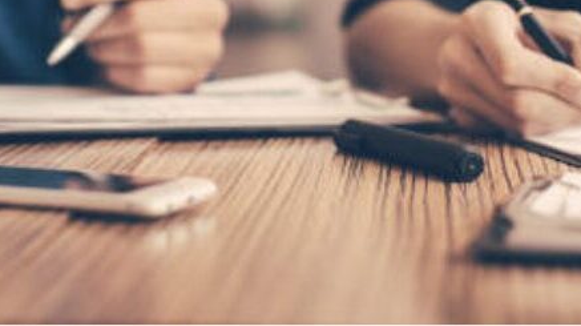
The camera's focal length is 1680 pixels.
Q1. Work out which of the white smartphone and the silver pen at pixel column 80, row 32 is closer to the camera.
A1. white smartphone

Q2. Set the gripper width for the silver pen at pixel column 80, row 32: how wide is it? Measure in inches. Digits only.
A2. 0.4

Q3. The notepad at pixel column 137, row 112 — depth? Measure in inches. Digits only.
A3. 33.0

